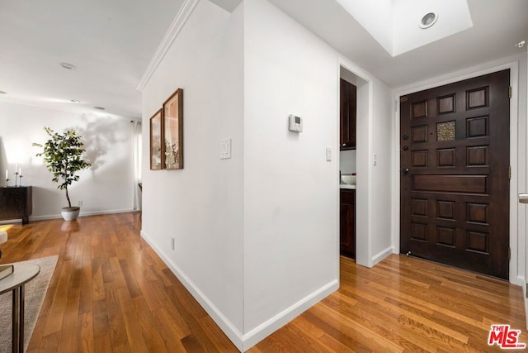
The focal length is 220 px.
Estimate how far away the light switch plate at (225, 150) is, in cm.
141.9
